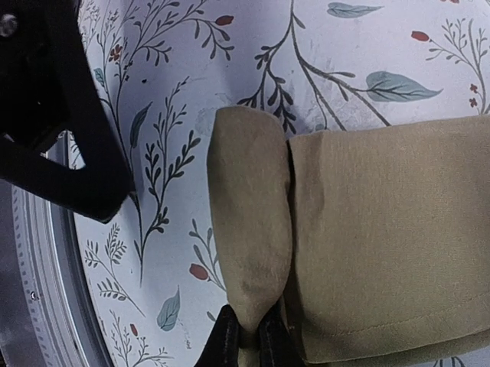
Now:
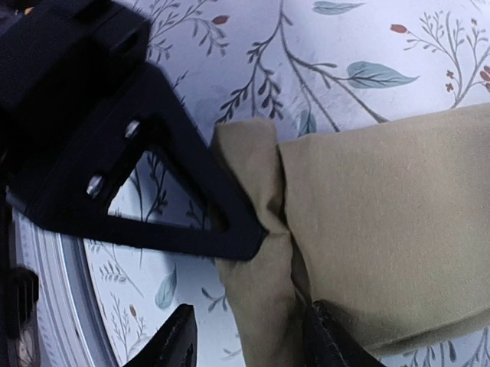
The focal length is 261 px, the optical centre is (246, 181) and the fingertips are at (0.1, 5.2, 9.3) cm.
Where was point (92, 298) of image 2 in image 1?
[91, 314]
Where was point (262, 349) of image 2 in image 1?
out of view
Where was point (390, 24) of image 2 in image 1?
[411, 31]
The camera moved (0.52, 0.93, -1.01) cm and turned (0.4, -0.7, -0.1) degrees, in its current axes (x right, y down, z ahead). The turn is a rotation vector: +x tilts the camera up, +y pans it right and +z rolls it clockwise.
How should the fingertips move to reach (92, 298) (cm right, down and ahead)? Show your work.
In image 1: (91, 314)
Lens distortion: too large to triangulate
Estimated depth ≈ 18.9 cm
Right of the camera ≈ -13.8 cm
Down from the camera ≈ 10.5 cm
Offset = (right, down, depth) − fingertips = (-13.8, 10.5, 18.9) − (0.1, 5.2, 9.3) = (-13.9, 5.3, 9.6) cm
Between the fingers? no
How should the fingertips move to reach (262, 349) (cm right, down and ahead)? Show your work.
In image 1: out of view, so can't triangulate
Estimated depth ≈ 9.3 cm
Right of the camera ≈ 0.7 cm
Down from the camera ≈ 7.0 cm
Offset = (right, down, depth) − fingertips = (0.7, 7.0, 9.3) − (0.1, 5.2, 9.3) = (0.6, 1.8, 0.0) cm
Between the fingers? maybe
